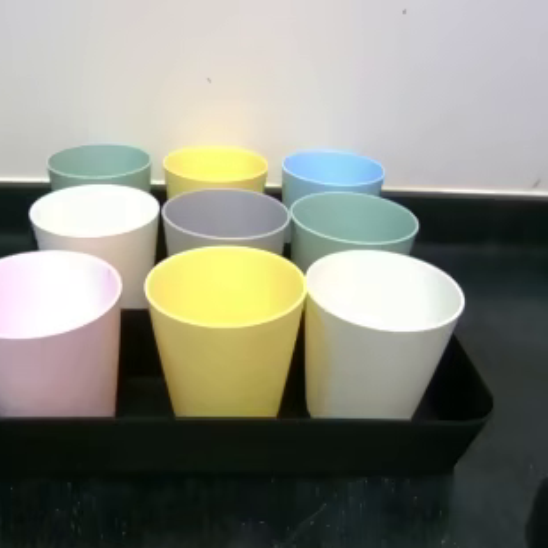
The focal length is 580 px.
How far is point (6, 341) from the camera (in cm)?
23.6
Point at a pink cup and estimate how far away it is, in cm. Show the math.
Position in the image: (32, 304)
Edge pixels: (36, 252), (36, 415)
Size in the image = 415 − 252 = 163 px
Real size ≈ 8.3 cm
Distance from the camera = focal length × real size / size in the image = 580 × 8.3 / 163 = 29.5 cm
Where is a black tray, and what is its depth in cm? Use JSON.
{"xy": [139, 442], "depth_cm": 27.4}
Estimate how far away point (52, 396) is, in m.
0.262
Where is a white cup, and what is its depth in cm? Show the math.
Position in the image: (383, 298)
Edge pixels: (384, 252), (384, 417)
Size in the image = 417 − 252 = 165 px
Real size ≈ 8.7 cm
Distance from the camera = focal length × real size / size in the image = 580 × 8.7 / 165 = 30.6 cm
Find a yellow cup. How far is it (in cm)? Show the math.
Position in the image: (226, 291)
Edge pixels: (226, 247), (226, 415)
Size in the image = 415 − 247 = 168 px
Real size ≈ 8.7 cm
Distance from the camera = focal length × real size / size in the image = 580 × 8.7 / 168 = 30.0 cm
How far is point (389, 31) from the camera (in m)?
0.432
